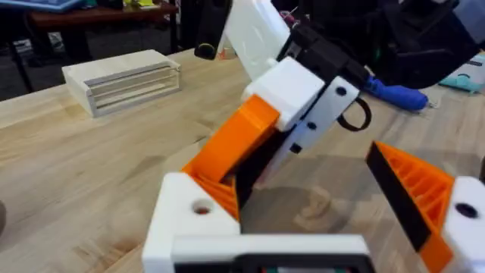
Query: Sanity check: how long is the white block really?
Result: 197 mm
Query: Looking at this photo, what's the depth of the blue screwdriver?
Result: 601 mm
